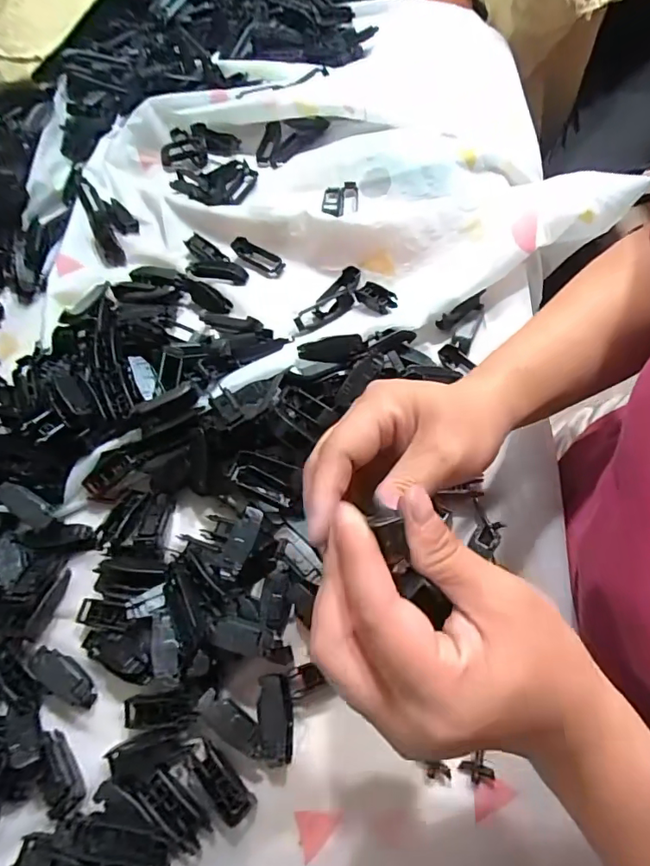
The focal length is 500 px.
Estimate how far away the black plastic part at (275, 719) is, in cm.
30.4
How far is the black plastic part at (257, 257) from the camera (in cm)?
48.2
